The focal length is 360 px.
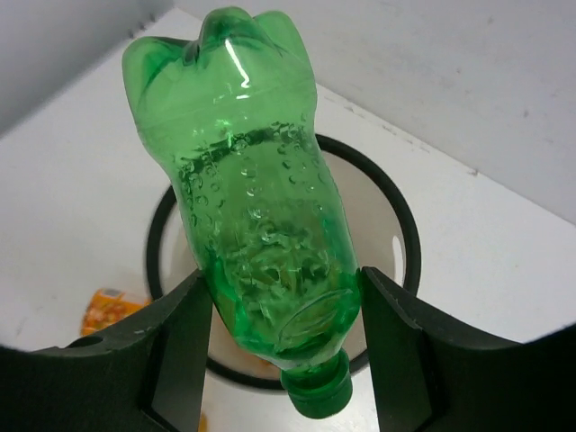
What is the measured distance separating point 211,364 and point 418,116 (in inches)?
19.38

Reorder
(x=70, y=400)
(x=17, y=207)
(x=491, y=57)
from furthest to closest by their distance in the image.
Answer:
1. (x=17, y=207)
2. (x=491, y=57)
3. (x=70, y=400)

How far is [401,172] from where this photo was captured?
0.57 m

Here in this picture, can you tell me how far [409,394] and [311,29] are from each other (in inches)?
22.94

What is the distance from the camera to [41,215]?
51.2 centimetres

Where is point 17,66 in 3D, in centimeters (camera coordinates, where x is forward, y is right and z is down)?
(59.1, -46.3, -25.7)

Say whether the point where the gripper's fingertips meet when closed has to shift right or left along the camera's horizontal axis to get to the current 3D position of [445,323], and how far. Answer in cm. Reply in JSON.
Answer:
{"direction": "right", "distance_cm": 3.8}

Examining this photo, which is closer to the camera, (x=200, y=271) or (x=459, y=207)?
(x=200, y=271)

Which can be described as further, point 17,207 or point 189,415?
point 17,207

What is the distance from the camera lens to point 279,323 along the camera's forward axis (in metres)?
0.13

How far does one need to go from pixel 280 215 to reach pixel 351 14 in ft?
1.55

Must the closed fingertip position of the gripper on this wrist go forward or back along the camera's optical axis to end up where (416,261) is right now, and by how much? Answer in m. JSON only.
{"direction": "forward", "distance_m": 0.101}

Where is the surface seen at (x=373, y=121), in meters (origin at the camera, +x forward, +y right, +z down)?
(0.606, 0.140, -0.167)

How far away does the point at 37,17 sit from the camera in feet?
1.89

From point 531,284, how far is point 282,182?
513 mm

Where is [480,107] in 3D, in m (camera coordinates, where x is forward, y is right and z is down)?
(0.486, 0.260, -0.154)

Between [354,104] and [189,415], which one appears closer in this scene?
[189,415]

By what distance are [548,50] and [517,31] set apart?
0.04m

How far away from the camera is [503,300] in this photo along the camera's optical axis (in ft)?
1.59

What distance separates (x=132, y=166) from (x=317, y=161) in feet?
1.61

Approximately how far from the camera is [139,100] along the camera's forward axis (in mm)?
128

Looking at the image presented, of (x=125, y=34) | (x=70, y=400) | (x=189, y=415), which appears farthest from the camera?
(x=125, y=34)

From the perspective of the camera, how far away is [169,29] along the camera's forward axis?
2.227 feet

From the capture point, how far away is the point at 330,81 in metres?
0.61

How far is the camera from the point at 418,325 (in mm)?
83

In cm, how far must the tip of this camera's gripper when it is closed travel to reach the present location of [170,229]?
14.9

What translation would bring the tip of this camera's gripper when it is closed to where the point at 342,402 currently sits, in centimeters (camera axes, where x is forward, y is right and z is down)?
(0.9, 2.5, 6.0)
